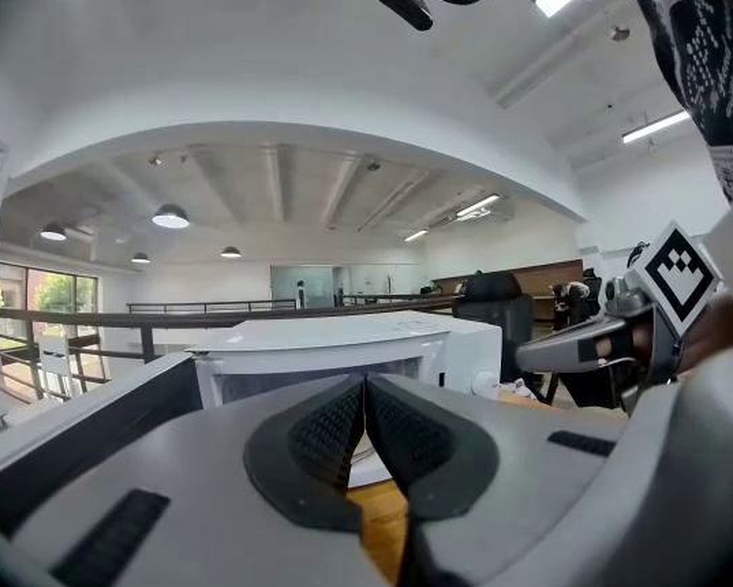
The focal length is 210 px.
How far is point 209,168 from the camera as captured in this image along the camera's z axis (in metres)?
2.911

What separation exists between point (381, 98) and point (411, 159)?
574 millimetres

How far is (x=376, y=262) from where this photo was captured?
601.7cm

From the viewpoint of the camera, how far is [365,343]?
0.846 feet

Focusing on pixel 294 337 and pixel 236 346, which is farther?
pixel 294 337

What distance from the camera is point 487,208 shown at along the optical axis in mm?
4210

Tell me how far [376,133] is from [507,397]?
1.628 metres

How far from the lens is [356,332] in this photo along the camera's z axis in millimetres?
322

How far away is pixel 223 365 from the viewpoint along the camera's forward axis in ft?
0.674

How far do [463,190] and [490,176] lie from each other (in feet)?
10.070

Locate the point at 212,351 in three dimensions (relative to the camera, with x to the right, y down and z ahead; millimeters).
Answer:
(-179, 71, 205)

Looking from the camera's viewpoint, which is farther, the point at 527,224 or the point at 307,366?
the point at 527,224

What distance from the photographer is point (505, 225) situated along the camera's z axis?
4.384 m

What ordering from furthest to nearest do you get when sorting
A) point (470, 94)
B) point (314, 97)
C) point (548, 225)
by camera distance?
point (548, 225) → point (470, 94) → point (314, 97)

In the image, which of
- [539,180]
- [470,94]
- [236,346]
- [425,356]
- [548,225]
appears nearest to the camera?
[236,346]

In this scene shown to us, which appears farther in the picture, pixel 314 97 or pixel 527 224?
pixel 527 224

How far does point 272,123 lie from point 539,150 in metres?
3.721

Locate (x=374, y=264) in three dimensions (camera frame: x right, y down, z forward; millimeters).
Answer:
(242, -866, 5991)

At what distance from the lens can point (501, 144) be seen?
178.0cm

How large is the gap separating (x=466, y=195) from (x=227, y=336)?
17.796ft

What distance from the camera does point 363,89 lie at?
119.6 cm

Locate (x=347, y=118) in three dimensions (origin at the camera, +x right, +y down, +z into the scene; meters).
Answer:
(-0.132, -1.213, 1.129)

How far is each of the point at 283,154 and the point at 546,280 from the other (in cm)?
604.8
